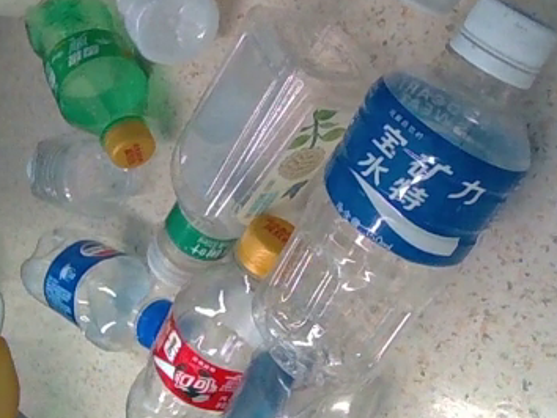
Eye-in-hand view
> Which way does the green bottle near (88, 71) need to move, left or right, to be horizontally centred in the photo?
Right.
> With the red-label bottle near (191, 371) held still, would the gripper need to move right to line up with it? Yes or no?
No.
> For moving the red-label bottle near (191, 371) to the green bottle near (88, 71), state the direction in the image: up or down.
Up.
